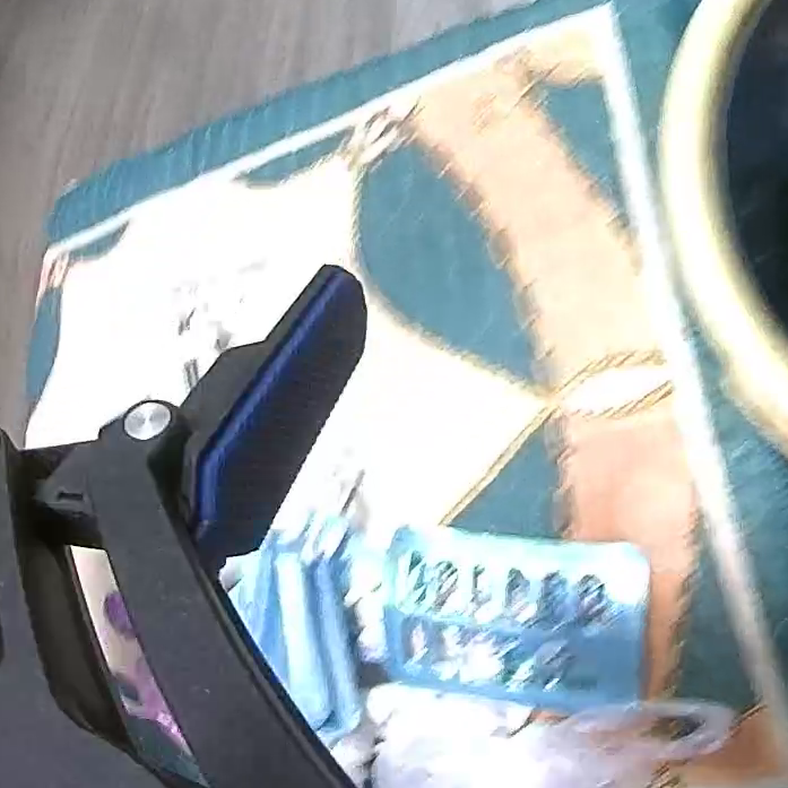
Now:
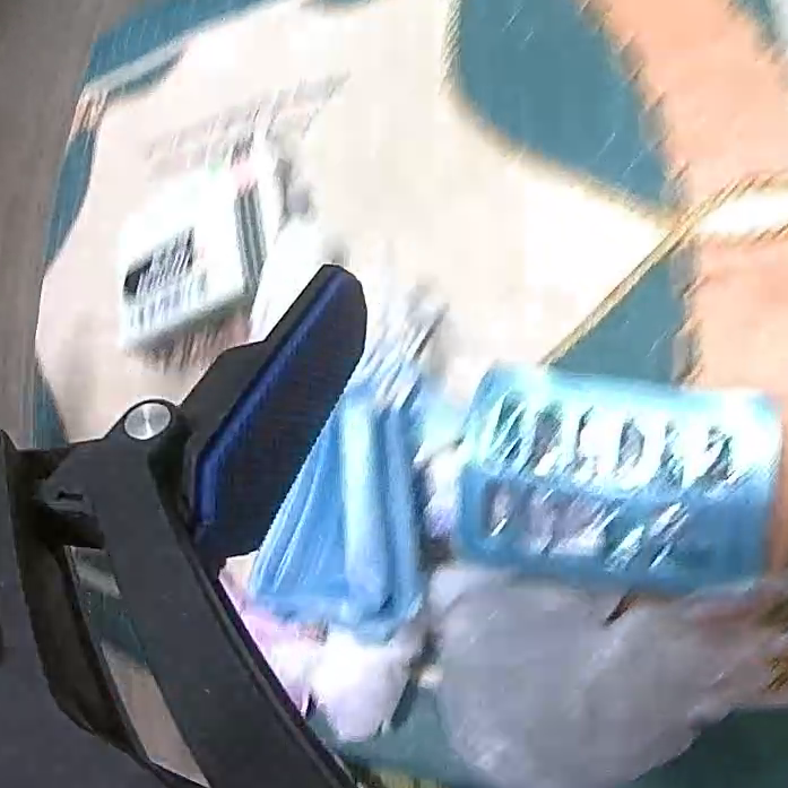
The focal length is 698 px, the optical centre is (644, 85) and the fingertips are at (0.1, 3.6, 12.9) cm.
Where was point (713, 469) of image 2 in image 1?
[590, 610]
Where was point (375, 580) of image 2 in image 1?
[318, 700]
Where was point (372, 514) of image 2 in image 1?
[311, 647]
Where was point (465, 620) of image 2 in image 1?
[397, 730]
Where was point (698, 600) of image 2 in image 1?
[587, 718]
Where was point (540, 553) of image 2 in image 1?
[453, 677]
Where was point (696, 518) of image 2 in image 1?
[580, 649]
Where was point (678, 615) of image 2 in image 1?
[571, 730]
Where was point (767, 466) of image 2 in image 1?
[637, 607]
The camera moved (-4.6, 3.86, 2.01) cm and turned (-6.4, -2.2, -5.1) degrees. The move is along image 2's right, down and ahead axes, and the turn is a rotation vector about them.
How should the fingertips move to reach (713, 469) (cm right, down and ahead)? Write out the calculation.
In image 1: (590, 610)
Lens distortion: too large to triangulate
Estimated depth ≈ 18.4 cm
Right of the camera ≈ 2.1 cm
Down from the camera ≈ 11.4 cm
From the fingertips = (right, down, depth) - fingertips = (2.1, 11.4, 18.4) - (0.1, 3.6, 12.9) = (2.0, 7.8, 5.5) cm
Between the fingers? no
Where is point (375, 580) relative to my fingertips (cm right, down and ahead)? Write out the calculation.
In image 1: (318, 700)
Lens distortion: too large to triangulate
Estimated depth ≈ 16.9 cm
Right of the camera ≈ -8.6 cm
Down from the camera ≈ 15.8 cm
From the fingertips = (right, down, depth) - fingertips = (-8.6, 15.8, 16.9) - (0.1, 3.6, 12.9) = (-8.7, 12.2, 4.0) cm
Between the fingers? no
